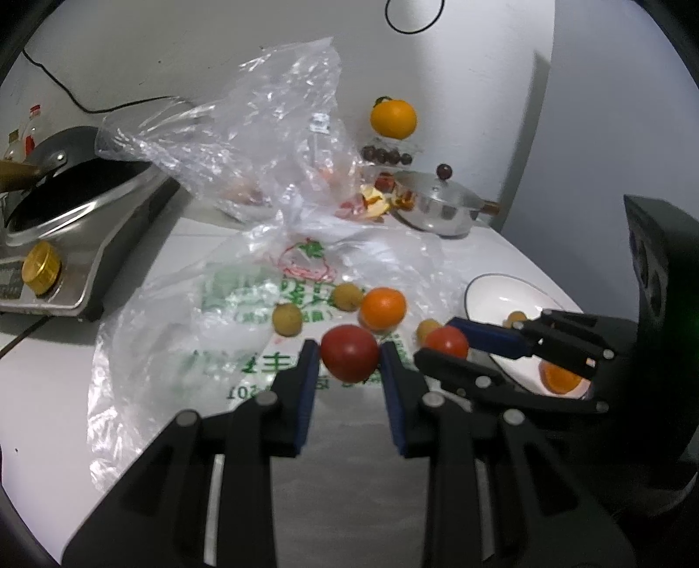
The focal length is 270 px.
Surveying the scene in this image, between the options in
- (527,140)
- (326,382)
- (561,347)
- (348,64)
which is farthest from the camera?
(527,140)

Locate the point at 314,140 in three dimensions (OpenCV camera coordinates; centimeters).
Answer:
(-4.1, -17.7, 30.1)

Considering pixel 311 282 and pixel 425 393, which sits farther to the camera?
pixel 311 282

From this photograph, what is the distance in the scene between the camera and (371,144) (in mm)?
493

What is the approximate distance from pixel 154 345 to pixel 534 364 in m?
0.342

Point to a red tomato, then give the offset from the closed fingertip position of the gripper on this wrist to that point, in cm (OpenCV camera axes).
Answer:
(350, 359), offset (0.1, -0.2, -2.1)

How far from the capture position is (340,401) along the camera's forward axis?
17.2cm

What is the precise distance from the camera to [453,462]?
0.050 metres

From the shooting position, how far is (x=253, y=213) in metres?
0.315

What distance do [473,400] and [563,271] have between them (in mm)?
597

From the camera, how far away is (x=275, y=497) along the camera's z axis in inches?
4.34

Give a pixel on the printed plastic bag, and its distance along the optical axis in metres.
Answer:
(245,306), 0.222 metres

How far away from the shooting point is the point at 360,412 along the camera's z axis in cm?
16.7

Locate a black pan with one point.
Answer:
(66, 201)

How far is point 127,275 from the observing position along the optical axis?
224 mm

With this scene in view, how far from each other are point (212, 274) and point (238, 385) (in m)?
0.108

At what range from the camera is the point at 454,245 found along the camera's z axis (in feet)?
1.300

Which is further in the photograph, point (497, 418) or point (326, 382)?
point (326, 382)

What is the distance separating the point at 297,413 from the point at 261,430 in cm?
1.3

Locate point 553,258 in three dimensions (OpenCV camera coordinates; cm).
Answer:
(49.3, -5.8, 49.9)
